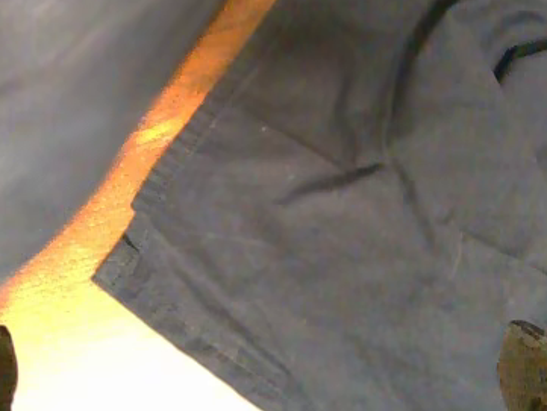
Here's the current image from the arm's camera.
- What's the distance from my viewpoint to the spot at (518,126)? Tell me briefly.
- Roughly 265 mm.
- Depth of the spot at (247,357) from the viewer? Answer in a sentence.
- The spot at (247,357) sits about 264 mm away.
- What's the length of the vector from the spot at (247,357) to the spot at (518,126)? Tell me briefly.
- ~189 mm
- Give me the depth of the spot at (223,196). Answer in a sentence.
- The depth is 270 mm.
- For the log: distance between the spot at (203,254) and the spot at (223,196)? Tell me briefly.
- 33 mm or so.
